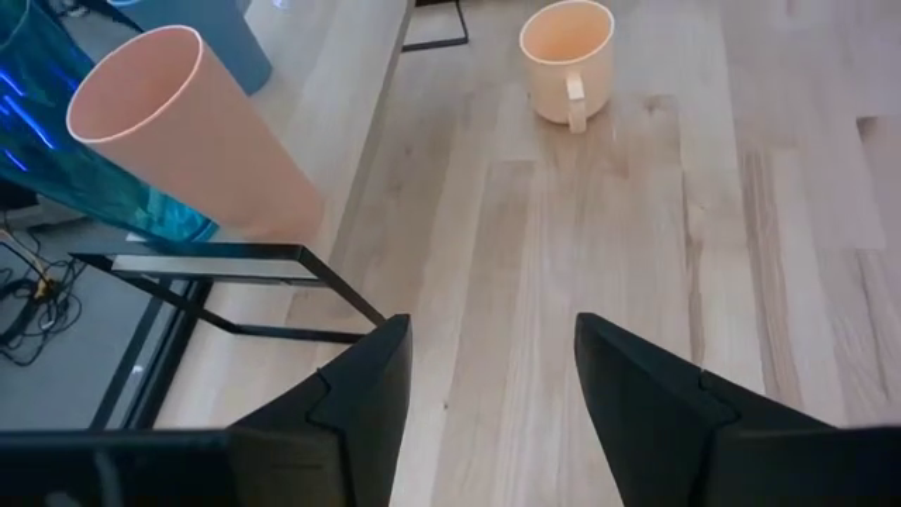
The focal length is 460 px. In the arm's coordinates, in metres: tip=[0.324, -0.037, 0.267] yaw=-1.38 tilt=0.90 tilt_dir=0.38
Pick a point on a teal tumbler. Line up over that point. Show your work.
Teal tumbler: at (48, 162)
Going straight down, the gripper lands at: (552, 463)
Offset right in the image: about -0.246 m
Offset up in the image: about 0.132 m
Image right, in the arm's axes = (cos(yaw), sin(yaw)) = (cos(-1.38), sin(-1.38)) = (0.190, -0.982)
Image up, in the arm's axes = (-sin(yaw), cos(yaw)) = (0.982, 0.190)
Move = offset right * image right + offset up * image up = -0.246 * (0.190, -0.982) + 0.132 * (0.982, 0.190) = (0.083, 0.267) m
Target = tip + move = (0.324, -0.037) + (0.083, 0.267) = (0.407, 0.230) m
Length of the move = sqrt(0.083^2 + 0.267^2) = 0.280 m
Lined up to begin with (within 0.02 m)? 0.280 >= 0.02, so no
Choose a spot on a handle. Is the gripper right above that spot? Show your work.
Handle: at (573, 79)
Going straight down, the gripper lands at: (552, 463)
Offset right in the image: about 0.056 m
Offset up in the image: about 0.306 m
Image right, in the arm's axes = (cos(yaw), sin(yaw)) = (cos(-1.38), sin(-1.38)) = (0.190, -0.982)
Image up, in the arm's axes = (-sin(yaw), cos(yaw)) = (0.982, 0.190)
Move = offset right * image right + offset up * image up = 0.056 * (0.190, -0.982) + 0.306 * (0.982, 0.190) = (0.311, 0.003) m
Target = tip + move = (0.324, -0.037) + (0.311, 0.003) = (0.635, -0.034) m
Length of the move = sqrt(0.311^2 + 0.003^2) = 0.311 m
Lined up (within 0.02 m)? 0.311 >= 0.02, so no
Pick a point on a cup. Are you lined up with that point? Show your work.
Cup: at (568, 33)
Going straight down, the gripper lands at: (552, 463)
Offset right in the image: about 0.061 m
Offset up in the image: about 0.386 m
Image right, in the arm's axes = (cos(yaw), sin(yaw)) = (cos(-1.38), sin(-1.38)) = (0.190, -0.982)
Image up, in the arm's axes = (-sin(yaw), cos(yaw)) = (0.982, 0.190)
Move = offset right * image right + offset up * image up = 0.061 * (0.190, -0.982) + 0.386 * (0.982, 0.190) = (0.391, 0.013) m
Target = tip + move = (0.324, -0.037) + (0.391, 0.013) = (0.715, -0.024) m
Length of the move = sqrt(0.391^2 + 0.013^2) = 0.391 m
Lined up (within 0.02 m)? 0.391 >= 0.02, so no
